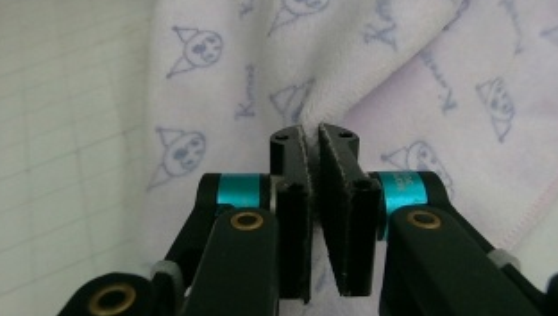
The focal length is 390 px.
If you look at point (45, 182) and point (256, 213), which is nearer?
point (256, 213)

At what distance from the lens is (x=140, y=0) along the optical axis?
25.5 cm

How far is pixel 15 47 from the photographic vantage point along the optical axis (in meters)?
0.237

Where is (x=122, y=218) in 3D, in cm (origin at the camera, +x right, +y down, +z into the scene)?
(-6.7, 2.6, 16.5)

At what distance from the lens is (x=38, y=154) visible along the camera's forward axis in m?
0.188

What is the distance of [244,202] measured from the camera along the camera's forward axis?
0.277 ft

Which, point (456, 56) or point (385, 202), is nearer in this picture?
point (385, 202)

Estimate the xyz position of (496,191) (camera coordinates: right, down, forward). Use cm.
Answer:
(8.8, 1.4, 16.1)

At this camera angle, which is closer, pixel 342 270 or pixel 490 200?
pixel 342 270

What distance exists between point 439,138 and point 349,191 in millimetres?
106

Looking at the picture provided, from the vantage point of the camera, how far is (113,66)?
0.720 feet

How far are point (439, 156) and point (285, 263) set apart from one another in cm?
10.9

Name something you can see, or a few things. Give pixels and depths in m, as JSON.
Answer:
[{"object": "towel", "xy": [338, 18], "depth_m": 0.160}]

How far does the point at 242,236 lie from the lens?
67mm

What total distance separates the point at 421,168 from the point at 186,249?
119 mm

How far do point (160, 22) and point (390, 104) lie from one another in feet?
0.364

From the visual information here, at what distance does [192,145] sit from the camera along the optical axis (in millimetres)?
166

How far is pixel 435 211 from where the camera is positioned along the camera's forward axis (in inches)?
2.93
